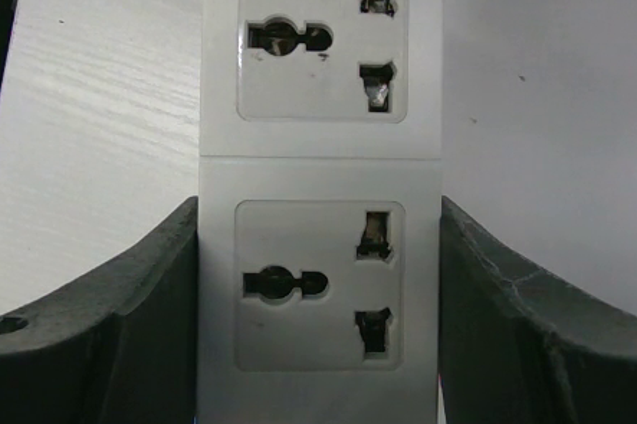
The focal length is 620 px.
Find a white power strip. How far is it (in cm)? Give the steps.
Position in the image: (322, 16)
Opposite edges: (201, 180), (441, 183)
Size in the image = √((441 − 201)² + (183 − 180)²) = 240 px
Real size ≈ 4.7 cm
Distance from the camera = focal length × real size ÷ size in the image = 620 × 4.7 ÷ 240 = 12.1 cm
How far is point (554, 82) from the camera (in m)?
0.201
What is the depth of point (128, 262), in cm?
10.1
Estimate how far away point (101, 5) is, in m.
0.211
